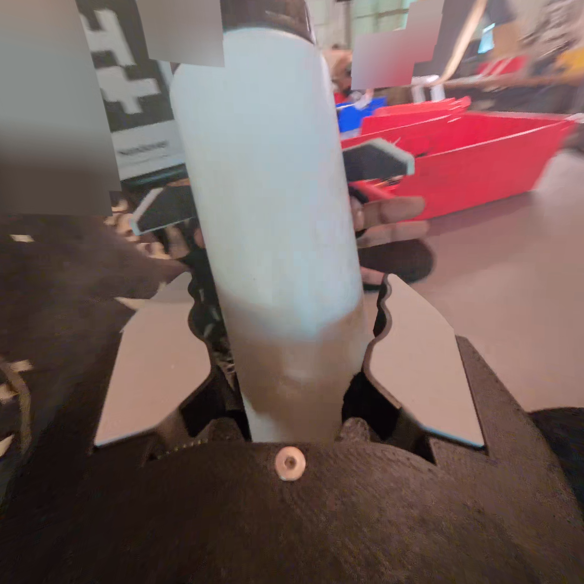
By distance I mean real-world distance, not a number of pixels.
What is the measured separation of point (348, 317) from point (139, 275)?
6.76 inches

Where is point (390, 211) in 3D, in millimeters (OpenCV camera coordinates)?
(62, -52, 161)

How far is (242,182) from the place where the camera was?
90mm

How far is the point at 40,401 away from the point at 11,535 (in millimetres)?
105

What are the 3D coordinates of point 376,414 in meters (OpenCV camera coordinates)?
(0.023, 0.033, 0.072)

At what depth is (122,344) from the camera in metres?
0.08

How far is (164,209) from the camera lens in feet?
0.36

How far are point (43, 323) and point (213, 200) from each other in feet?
0.41

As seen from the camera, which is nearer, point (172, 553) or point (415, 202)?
point (172, 553)

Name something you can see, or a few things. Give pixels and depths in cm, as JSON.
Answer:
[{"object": "bottle", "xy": [265, 180], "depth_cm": 9.0}, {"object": "table", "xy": [496, 296], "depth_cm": 26.8}, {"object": "red bin", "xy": [480, 167], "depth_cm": 36.5}]

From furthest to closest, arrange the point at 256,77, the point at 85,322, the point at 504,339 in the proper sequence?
the point at 504,339 → the point at 85,322 → the point at 256,77

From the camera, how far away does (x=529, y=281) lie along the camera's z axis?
0.910 feet

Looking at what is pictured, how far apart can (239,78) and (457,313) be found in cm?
27.1

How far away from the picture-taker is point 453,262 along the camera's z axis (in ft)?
1.05

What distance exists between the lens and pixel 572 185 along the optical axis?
429 millimetres

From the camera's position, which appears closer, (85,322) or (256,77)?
(256,77)

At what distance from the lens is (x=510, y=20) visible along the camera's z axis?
1.86 m

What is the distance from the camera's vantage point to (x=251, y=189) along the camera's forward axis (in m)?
0.09
